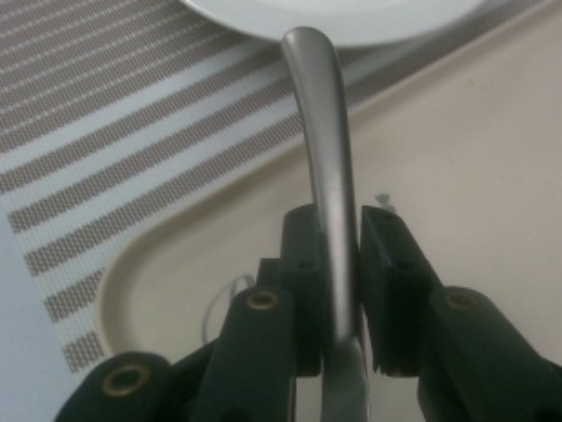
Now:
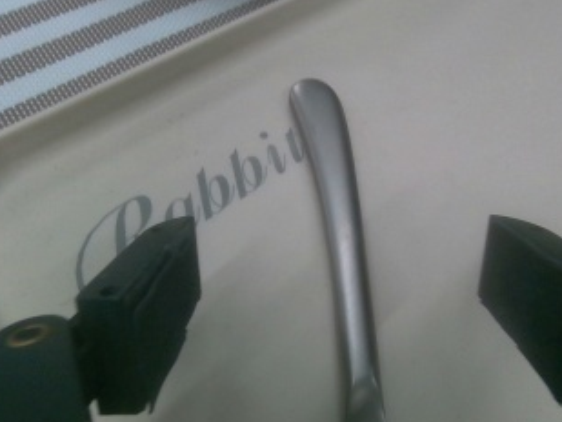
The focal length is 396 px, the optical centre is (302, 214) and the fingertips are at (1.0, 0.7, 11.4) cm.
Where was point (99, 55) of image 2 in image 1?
[202, 151]
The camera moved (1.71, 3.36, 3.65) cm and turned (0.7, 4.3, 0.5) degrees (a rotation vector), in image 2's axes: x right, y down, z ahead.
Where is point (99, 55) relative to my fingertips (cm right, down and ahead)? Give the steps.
In image 1: (202, 151)
Lens distortion: small
Corrected for the turn = (202, 151) rotated by (-0.7, -4.3, -0.5) degrees = (169, 156)
Parallax in y = 156 - 55 = 101 px
Pixels from centre = 156 - 214 = -58 px
Depth = (focal length · move down - pixels from centre · move ahead) / parallax = (396 · 3.36 - (-58) · 3.65) / 101 = (1330.56 - (-211.7)) / 101 = 1542.26 / 101 = 15.3 cm
Right of the camera = (x - centre x) · depth / focal length = (99 - 302) · 15.3 / 396 = -7.8 cm
Down from the camera = (y - centre y) · depth / focal length = (55 - 214) · 15.3 / 396 = -6.1 cm
From the fingertips = (right, down, depth) - fingertips = (-7.8, -6.1, 15.3) - (1.0, 0.7, 11.4) = (-8.8, -6.8, 3.9) cm
Is that point where the fingertips would close? no
